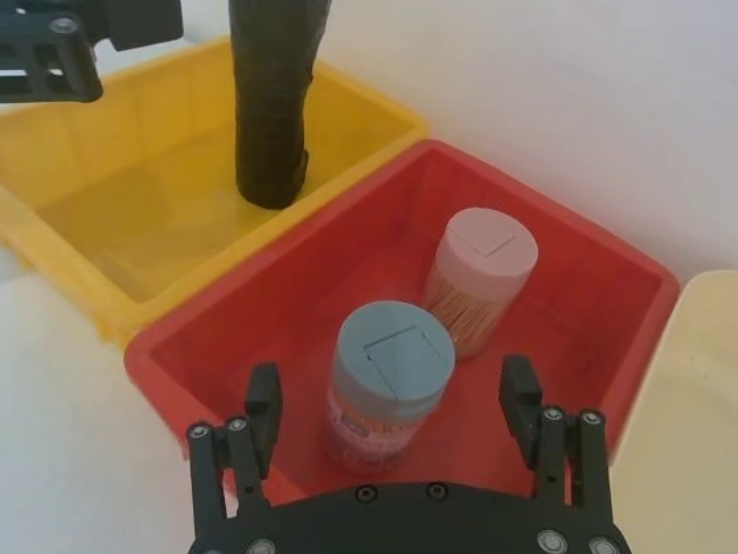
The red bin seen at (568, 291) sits 33.1 cm from the camera.
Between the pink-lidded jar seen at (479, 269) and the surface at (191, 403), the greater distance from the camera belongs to the pink-lidded jar seen at (479, 269).
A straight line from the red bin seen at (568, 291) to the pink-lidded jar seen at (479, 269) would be 10.6 cm long.
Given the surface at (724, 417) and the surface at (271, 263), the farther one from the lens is the surface at (724, 417).
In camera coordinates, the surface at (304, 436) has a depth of 27.0 cm.
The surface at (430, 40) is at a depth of 36.1 cm.
